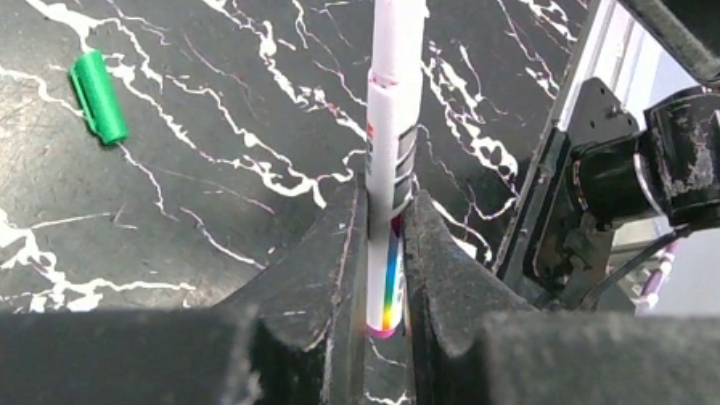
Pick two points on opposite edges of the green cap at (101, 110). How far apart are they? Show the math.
Real size ≈ 4.1 cm
Edges: (82, 55), (113, 143)
Size in the image = sqrt((113 - 82)^2 + (143 - 55)^2) = 93 px
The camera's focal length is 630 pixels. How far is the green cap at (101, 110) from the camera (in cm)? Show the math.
Depth = focal length * real size / size in the image = 630 * 4.1 / 93 = 27.8 cm
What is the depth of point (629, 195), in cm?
43.3
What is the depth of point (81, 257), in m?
0.263
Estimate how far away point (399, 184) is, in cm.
13.1
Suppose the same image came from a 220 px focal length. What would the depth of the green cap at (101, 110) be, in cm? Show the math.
Depth = focal length * real size / size in the image = 220 * 4.1 / 93 = 9.7 cm
